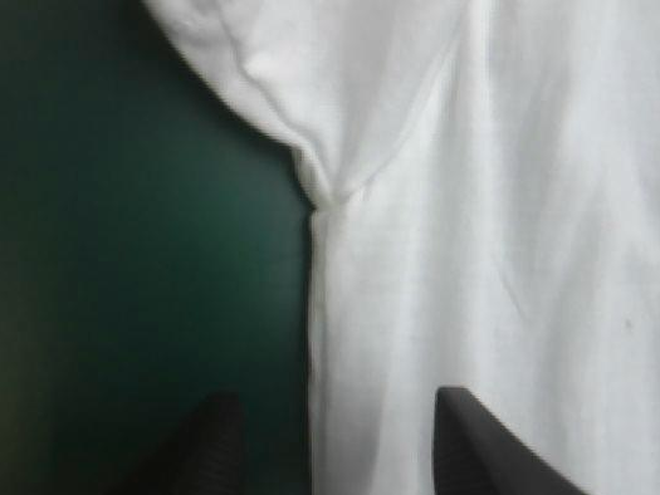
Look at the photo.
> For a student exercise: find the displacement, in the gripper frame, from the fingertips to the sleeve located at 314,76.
Left 1 cm, up 6 cm, forward 5 cm.
